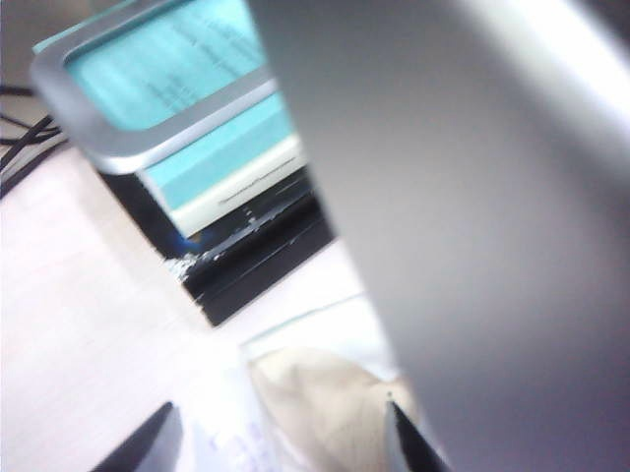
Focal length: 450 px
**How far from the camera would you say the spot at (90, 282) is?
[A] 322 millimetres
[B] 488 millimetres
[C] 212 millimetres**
[A]

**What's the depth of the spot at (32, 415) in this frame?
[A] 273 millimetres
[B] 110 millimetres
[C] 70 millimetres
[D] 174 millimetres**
[A]

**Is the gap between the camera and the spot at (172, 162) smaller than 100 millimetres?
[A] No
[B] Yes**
[A]

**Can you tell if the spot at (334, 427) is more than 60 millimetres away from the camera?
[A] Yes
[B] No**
[A]

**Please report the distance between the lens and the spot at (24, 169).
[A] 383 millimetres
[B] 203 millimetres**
[A]

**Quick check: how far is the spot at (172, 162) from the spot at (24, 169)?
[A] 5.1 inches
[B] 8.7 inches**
[B]

